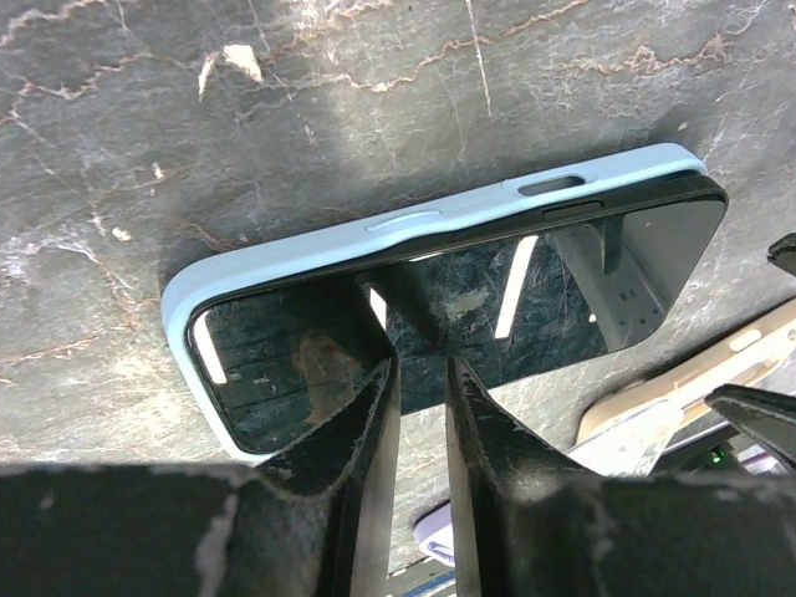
[request] tcp to the phone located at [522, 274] along the approach axis, how far
(Unit: m) Format: JSON
[reply] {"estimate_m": 0.013}
[request] What's the distance from the claw tips to the pale blue case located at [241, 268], in m? Format: JSON
[reply] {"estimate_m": 0.057}
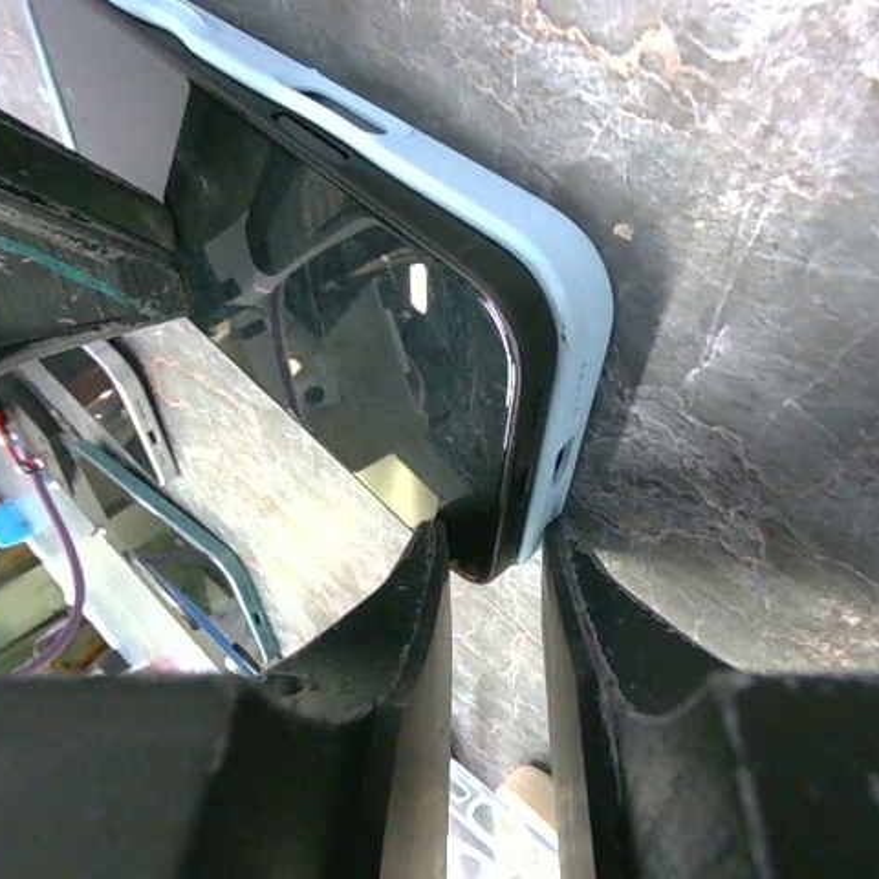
[request] tcp to the phone located at [400, 292] along the approach axis, how far
(Unit: m) Format: JSON
[reply] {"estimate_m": 0.012}
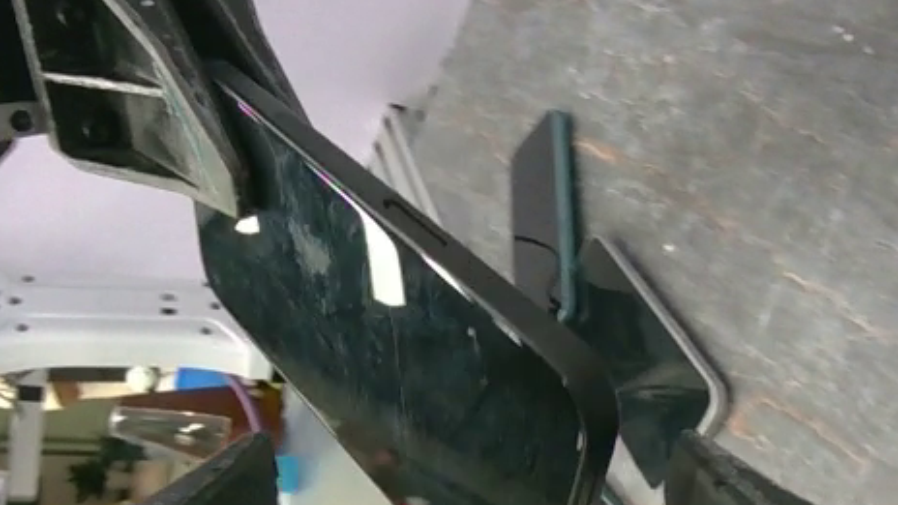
[request] tcp to the black phone located at [542, 159] along the approach axis, how far
(Unit: m) Format: JSON
[reply] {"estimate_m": 0.359}
